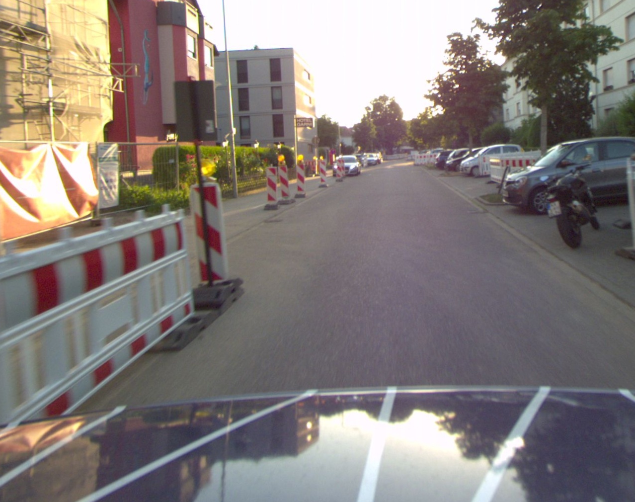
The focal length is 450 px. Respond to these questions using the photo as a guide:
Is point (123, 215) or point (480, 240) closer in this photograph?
point (480, 240)

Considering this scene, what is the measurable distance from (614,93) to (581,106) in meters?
2.63

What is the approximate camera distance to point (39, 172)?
32.2 feet

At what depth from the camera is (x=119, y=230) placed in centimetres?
1203

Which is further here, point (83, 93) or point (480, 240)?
point (83, 93)

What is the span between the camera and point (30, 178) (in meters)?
9.59

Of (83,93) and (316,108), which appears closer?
(83,93)

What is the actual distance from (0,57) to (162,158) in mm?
8321

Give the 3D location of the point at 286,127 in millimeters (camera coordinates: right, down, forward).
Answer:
(-2923, -12810, 46658)

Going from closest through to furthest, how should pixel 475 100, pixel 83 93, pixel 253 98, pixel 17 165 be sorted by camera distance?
1. pixel 17 165
2. pixel 83 93
3. pixel 475 100
4. pixel 253 98

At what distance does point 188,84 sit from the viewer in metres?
26.0

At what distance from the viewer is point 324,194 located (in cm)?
1893

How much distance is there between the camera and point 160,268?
162 inches

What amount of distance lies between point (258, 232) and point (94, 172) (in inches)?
173

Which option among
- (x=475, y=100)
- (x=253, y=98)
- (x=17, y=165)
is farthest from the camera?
(x=253, y=98)

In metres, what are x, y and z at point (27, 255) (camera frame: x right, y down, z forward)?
(-5.32, -0.05, 9.79)

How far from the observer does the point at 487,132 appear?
53.5m

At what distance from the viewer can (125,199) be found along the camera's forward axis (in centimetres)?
1459

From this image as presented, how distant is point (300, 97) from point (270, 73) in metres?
4.02

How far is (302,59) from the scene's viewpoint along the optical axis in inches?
1905

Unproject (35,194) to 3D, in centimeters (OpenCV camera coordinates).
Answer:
(-526, -119, 965)

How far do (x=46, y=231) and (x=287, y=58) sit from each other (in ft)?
131

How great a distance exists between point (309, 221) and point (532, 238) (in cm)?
568
